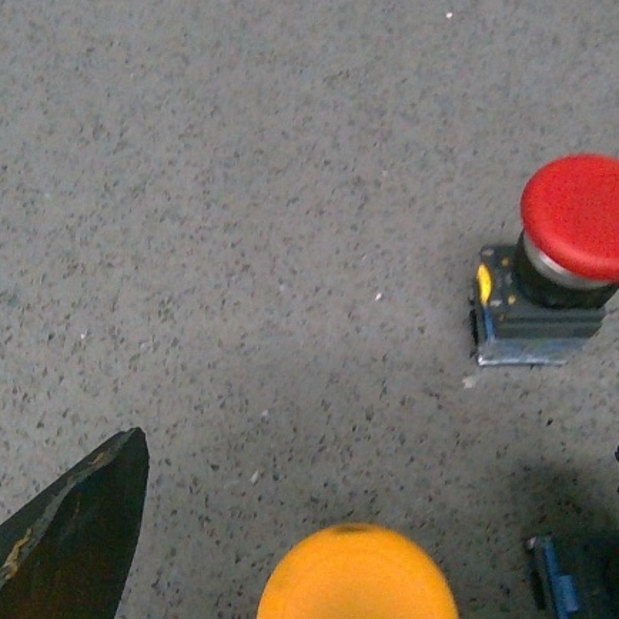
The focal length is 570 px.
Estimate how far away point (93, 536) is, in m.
0.081
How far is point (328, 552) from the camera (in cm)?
10.9
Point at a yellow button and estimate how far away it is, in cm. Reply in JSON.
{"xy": [357, 592], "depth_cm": 10.5}
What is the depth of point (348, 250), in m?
0.227
